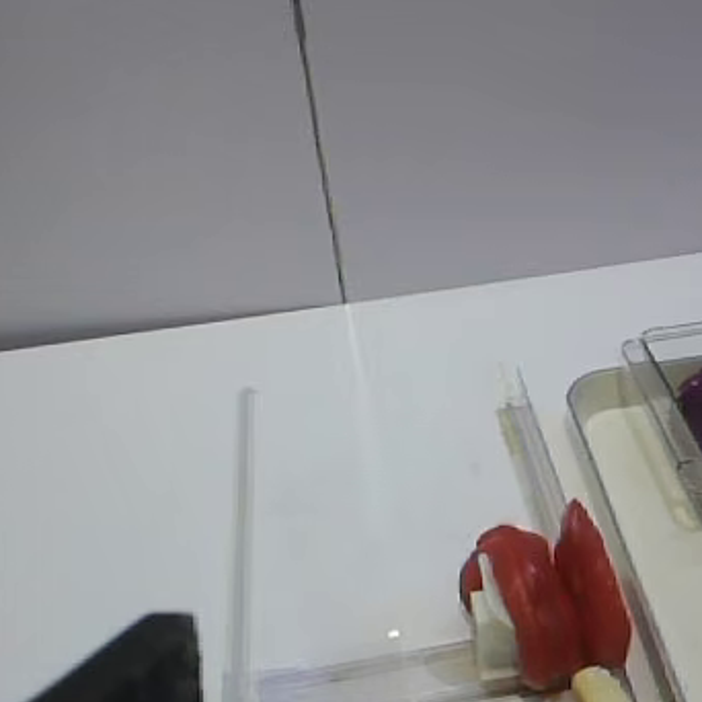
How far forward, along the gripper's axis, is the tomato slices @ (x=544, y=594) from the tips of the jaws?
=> Around 28.0cm to go.
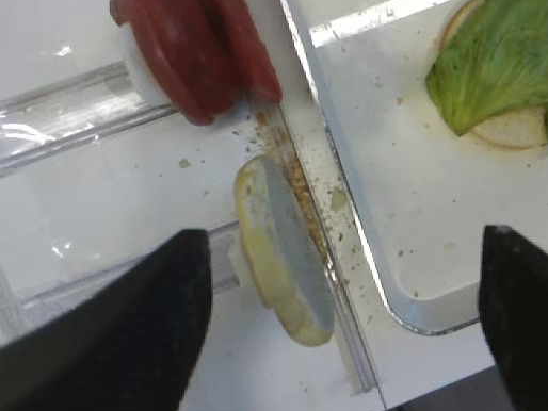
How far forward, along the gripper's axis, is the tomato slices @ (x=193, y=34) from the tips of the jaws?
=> Around 13.5cm to go.
